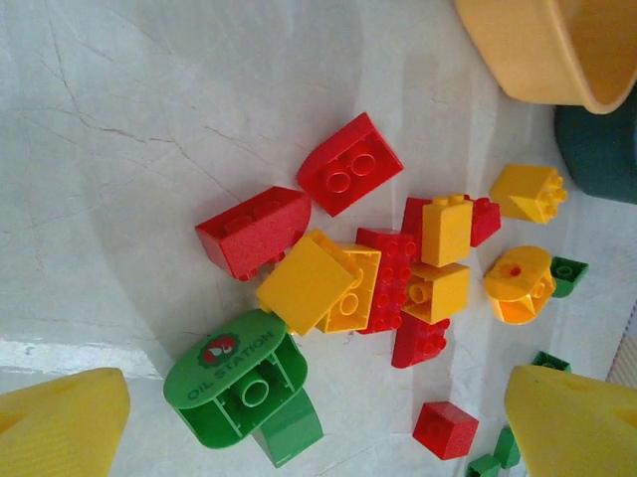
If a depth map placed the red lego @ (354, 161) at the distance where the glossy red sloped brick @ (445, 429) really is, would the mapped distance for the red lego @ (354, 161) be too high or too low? too high
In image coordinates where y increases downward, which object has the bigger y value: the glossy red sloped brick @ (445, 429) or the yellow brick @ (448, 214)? the glossy red sloped brick
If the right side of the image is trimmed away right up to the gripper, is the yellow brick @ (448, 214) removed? yes
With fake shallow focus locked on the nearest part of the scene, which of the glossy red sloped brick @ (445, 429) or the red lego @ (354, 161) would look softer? the glossy red sloped brick
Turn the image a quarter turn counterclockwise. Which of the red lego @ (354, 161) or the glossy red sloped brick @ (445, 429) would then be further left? the red lego
